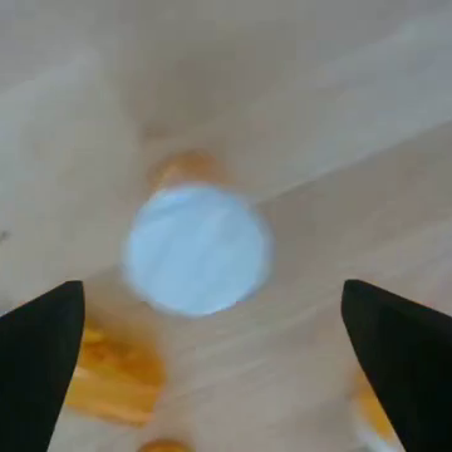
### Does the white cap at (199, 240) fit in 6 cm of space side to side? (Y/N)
Y

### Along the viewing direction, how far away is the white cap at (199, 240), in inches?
5.1

